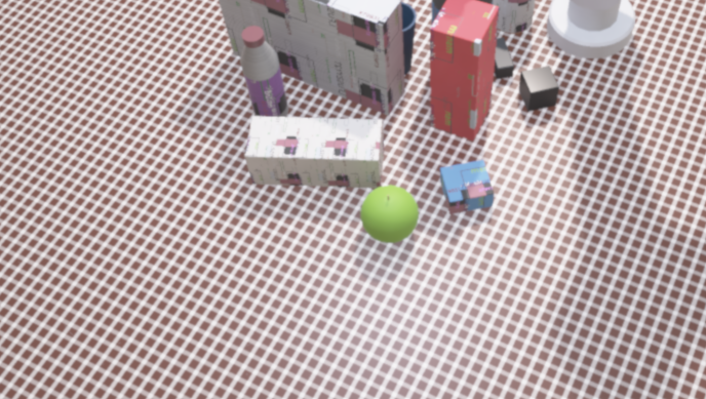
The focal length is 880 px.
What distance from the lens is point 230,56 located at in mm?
1433

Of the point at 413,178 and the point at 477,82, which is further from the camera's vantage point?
the point at 413,178

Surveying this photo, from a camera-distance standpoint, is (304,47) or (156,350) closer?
(156,350)

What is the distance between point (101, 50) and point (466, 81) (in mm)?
631

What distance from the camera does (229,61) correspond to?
142.9cm

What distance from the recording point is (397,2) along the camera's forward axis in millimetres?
1202

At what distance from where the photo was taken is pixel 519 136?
1.300 meters

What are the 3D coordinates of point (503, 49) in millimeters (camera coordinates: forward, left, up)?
(1362, -233, 232)

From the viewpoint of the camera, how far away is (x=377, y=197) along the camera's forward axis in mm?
1175

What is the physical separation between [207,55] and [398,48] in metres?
0.346

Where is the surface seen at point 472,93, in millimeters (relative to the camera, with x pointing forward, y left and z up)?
(1216, -165, 146)

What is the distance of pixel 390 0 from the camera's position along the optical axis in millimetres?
1205

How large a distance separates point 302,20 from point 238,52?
19.4cm

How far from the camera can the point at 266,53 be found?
4.081 ft

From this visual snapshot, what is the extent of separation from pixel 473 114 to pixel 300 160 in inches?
10.04

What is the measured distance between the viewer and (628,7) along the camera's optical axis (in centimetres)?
138.0

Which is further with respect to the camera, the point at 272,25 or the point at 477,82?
the point at 272,25
